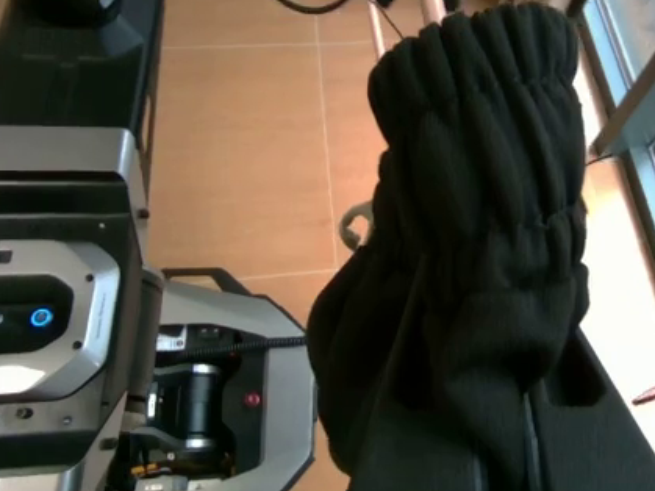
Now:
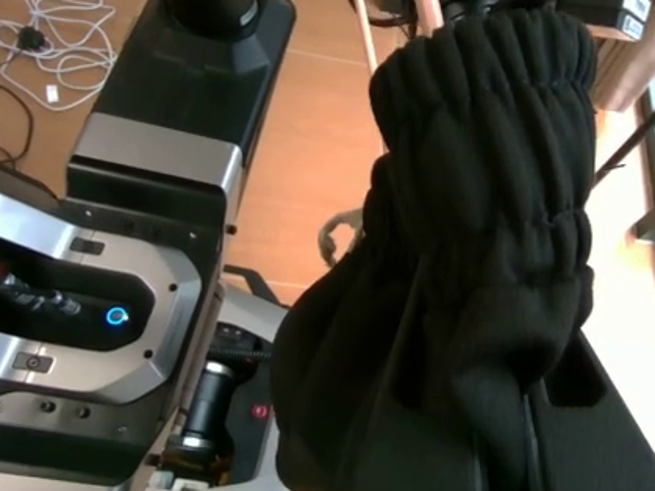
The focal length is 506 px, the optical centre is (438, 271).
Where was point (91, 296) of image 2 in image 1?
[11, 304]
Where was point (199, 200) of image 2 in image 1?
[101, 191]
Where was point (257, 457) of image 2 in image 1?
[259, 442]
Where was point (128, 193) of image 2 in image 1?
[27, 197]
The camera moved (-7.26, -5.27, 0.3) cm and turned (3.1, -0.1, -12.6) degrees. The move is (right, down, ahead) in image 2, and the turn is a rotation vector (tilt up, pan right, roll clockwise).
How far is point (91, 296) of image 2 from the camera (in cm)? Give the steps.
In image 1: (11, 304)
Lens distortion: too large to triangulate
Depth by eye ≈ 44.1 cm
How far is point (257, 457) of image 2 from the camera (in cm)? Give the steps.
In image 1: (259, 442)
Lens distortion: small
Without the rotation = (259, 442) rotated by (-3.1, 0.1, 12.6) degrees = (220, 429)
Disparity in x = 220 - 257 = -37 px
Pixels from centre = 220 - 438 = -218 px
Depth = (focal length * move right - pixels from centre * move ahead) / disparity = (506 * (-7.26) - (-218) * 0.3) / (-37) = (-3673.56 - (-65.4)) / (-37) = -3608.16 / (-37) = 97.5 cm
